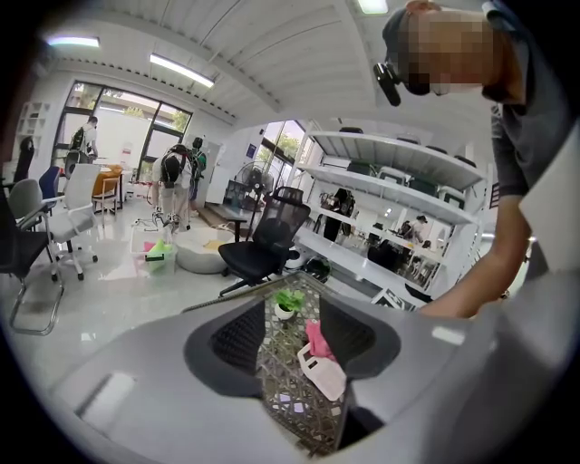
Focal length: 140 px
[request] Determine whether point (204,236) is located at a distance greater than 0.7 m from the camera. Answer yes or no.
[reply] Yes.
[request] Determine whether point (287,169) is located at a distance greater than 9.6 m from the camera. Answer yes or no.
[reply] No.
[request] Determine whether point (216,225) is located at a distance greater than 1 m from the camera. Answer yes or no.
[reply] Yes.
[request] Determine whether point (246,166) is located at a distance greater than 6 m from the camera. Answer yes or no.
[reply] No.
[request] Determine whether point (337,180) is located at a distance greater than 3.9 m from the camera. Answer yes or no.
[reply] No.
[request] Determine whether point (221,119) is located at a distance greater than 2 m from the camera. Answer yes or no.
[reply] Yes.
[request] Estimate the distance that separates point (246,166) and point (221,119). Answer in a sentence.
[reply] The real-world distance between point (246,166) and point (221,119) is approximately 1.63 m.
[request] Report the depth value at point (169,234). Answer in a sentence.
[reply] The depth at point (169,234) is 1.24 m.
